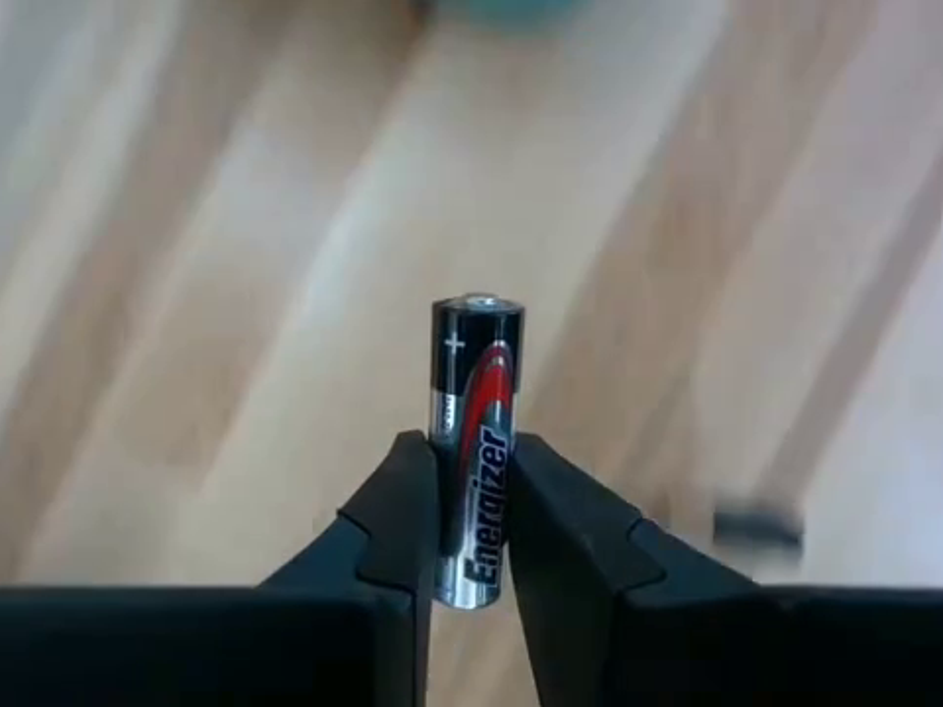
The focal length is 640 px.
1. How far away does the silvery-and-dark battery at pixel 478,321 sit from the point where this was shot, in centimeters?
It's about 9 centimeters away.
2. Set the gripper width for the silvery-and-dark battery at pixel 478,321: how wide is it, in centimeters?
Best guess: 1 centimeter.
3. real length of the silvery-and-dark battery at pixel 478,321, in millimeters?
Approximately 47 millimeters.
